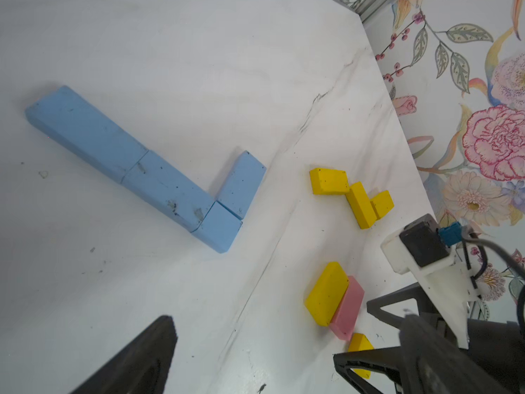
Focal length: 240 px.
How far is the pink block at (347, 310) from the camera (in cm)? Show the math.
Real size ≈ 6.1 cm
Endpoints: (337, 337), (358, 284)
Apparent size = sqrt((358 - 337)^2 + (337 - 284)^2) = 57 px
Depth = focal length * real size / apparent size = 240 * 6.1 / 57 = 25.7 cm
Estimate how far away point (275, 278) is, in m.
0.235
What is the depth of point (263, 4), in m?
0.340
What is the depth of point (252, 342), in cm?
20.4
